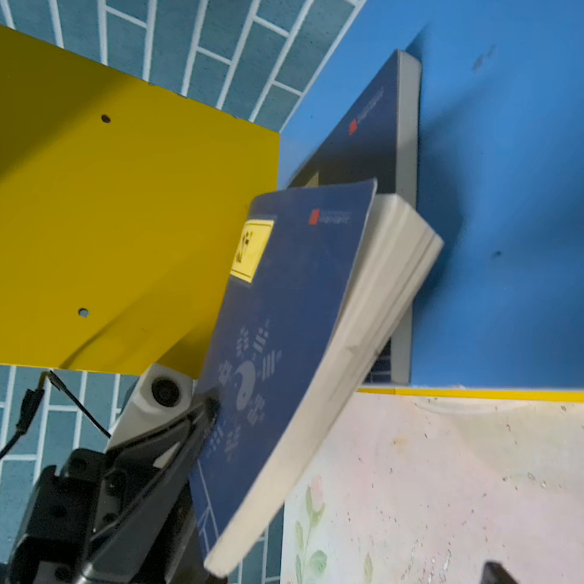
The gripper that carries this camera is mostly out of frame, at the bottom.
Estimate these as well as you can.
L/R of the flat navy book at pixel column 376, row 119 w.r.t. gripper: right
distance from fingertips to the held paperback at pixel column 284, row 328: 8.2 centimeters
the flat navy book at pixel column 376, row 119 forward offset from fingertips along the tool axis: 14.3 centimeters
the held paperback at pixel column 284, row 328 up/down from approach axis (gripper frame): up: 2.8 centimeters
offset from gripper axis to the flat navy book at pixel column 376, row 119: right: 2.0 centimeters / up: 9.5 centimeters
